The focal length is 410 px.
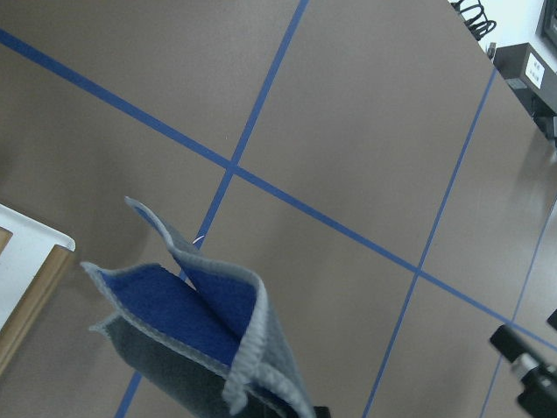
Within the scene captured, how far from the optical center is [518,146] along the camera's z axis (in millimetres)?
825

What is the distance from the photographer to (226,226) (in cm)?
46.2

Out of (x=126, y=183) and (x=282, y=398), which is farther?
(x=126, y=183)

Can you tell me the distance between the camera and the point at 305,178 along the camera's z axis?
519 mm

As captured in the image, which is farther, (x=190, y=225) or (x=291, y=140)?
(x=291, y=140)

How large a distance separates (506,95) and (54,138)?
77.1 cm

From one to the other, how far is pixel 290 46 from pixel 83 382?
1.385 feet

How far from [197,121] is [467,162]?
1.692ft

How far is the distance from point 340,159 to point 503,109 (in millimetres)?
427

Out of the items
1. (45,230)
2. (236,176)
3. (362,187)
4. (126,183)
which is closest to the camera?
(45,230)

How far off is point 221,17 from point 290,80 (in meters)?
0.11

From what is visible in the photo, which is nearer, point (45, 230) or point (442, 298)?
point (45, 230)

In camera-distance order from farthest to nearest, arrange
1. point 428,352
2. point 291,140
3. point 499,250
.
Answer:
point 499,250, point 428,352, point 291,140

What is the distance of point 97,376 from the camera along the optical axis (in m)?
0.40

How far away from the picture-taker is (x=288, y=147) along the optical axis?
0.50m

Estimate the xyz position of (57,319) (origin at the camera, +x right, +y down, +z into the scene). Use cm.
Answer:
(-20.4, 10.2, 37.4)

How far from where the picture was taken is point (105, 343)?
40.1 cm

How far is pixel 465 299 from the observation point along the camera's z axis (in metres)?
0.79

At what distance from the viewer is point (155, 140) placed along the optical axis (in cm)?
40.4

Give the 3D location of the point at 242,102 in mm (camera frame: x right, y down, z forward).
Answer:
(-40, -118, 453)

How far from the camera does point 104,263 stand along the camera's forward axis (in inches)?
15.41

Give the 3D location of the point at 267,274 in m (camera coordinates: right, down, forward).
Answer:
(-0.014, 0.082, 0.505)

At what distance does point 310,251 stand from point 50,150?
323mm
